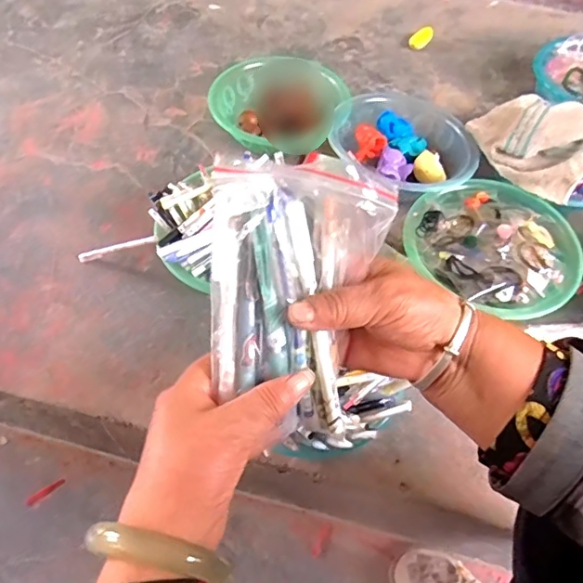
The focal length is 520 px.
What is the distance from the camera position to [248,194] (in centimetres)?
28.2

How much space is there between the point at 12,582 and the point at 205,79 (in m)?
0.874

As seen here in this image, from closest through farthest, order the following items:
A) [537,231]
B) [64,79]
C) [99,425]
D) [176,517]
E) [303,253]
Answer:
[176,517] < [303,253] < [99,425] < [537,231] < [64,79]

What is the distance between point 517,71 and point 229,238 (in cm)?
102.7

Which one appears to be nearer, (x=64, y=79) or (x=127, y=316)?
(x=127, y=316)

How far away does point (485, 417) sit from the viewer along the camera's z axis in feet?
1.040

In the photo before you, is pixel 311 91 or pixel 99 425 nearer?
pixel 99 425

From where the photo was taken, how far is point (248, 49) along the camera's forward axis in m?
1.111

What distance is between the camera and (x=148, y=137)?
94.6cm

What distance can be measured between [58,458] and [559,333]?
0.735 metres

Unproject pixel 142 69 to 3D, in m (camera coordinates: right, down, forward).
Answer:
(-0.301, -0.450, 1.062)

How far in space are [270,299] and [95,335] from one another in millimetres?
477

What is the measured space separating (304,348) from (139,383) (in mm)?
420

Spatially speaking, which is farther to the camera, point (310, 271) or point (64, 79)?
point (64, 79)

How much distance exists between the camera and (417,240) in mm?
737

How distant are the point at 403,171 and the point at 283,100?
0.891 ft

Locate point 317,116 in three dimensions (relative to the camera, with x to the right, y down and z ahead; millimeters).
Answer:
(47, -313, 939)

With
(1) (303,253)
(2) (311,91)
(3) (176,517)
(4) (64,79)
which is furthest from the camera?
(4) (64,79)

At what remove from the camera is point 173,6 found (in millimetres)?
1214

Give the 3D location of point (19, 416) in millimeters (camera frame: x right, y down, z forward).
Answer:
(-386, 177, 743)

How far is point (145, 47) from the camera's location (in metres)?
1.102

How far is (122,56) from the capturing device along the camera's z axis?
1085 mm

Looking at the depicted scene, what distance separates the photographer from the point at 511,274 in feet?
2.299
